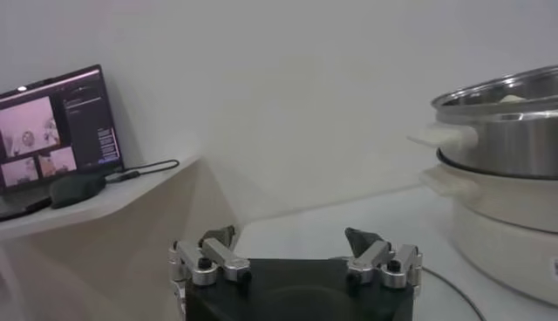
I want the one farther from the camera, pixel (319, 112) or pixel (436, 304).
Pixel (319, 112)
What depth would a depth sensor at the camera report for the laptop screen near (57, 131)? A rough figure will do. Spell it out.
Twenty-seven inches
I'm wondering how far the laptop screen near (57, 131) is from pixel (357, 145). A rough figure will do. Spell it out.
Twenty-nine inches
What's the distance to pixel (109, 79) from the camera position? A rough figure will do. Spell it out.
Twenty-seven inches
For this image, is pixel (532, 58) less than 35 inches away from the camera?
Yep
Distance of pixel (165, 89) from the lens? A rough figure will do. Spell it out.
Twenty-seven inches
